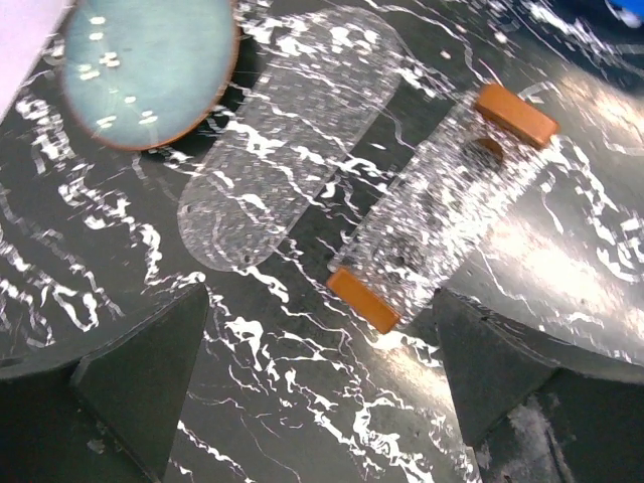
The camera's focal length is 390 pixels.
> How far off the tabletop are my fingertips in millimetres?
223 mm.
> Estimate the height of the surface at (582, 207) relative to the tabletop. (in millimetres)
0 mm.
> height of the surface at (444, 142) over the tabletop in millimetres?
70 mm.
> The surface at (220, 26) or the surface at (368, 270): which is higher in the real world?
The surface at (368, 270).
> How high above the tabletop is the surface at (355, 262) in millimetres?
69 mm.
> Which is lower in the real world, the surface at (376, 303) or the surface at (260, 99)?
The surface at (260, 99).
